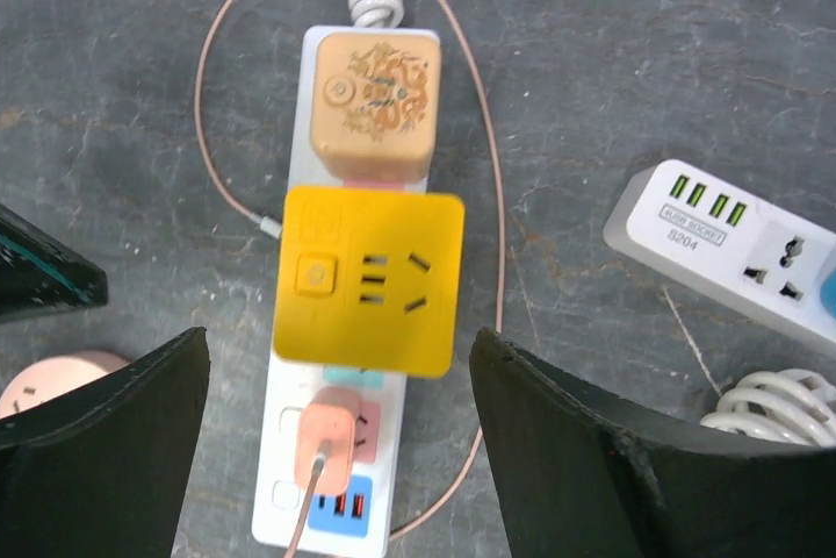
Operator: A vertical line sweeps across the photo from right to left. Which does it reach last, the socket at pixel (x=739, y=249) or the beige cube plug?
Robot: The beige cube plug
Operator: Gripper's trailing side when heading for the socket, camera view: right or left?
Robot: Left
